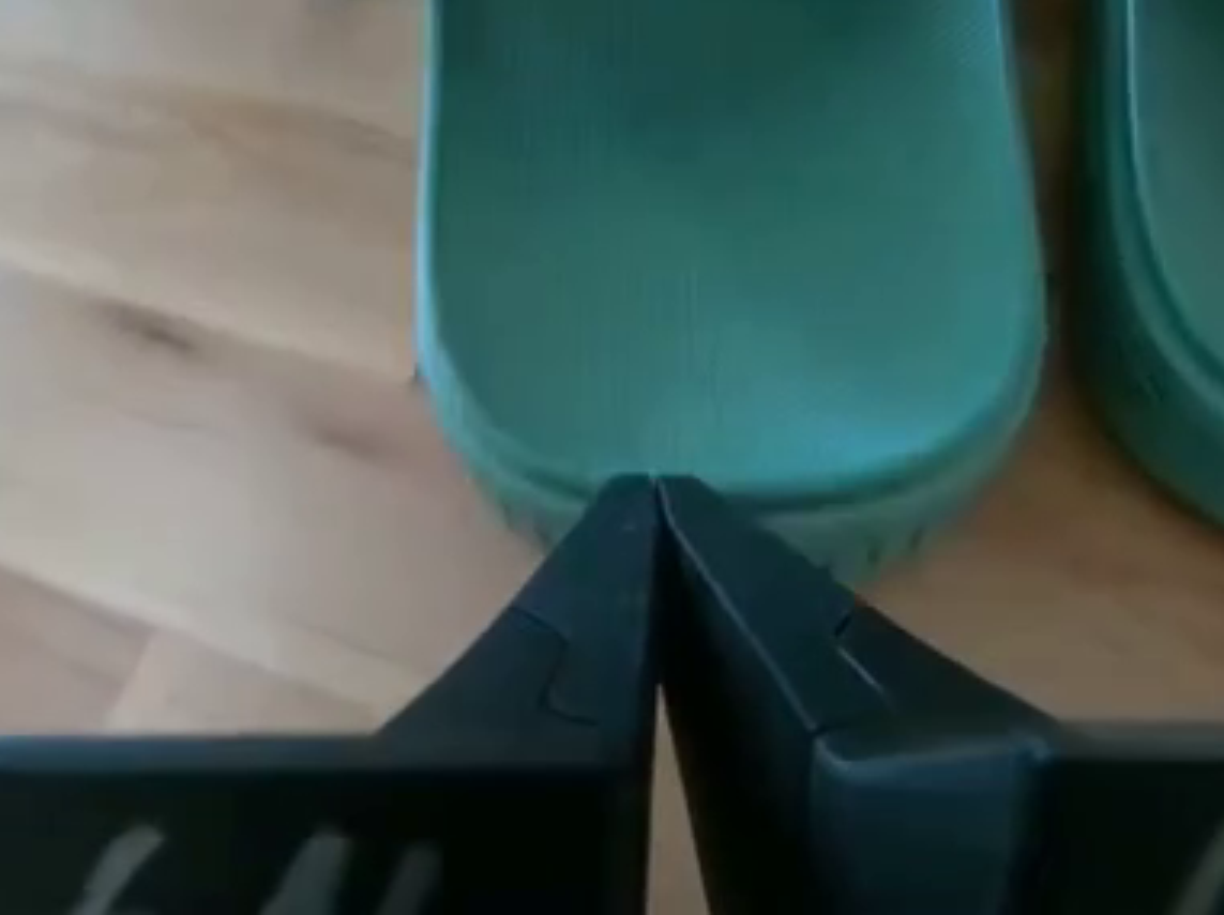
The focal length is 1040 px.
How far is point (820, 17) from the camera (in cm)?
16.1
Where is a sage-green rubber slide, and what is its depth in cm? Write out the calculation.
Pixel: (727, 245)
Edges: (425, 168), (1026, 168)
Size in the image = 1026 - 425 = 601 px
Actual size: about 8.5 cm
Distance from the camera = focal length * actual size / size in the image = 1040 * 8.5 / 601 = 14.7 cm
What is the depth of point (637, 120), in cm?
15.7
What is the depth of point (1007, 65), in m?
0.151
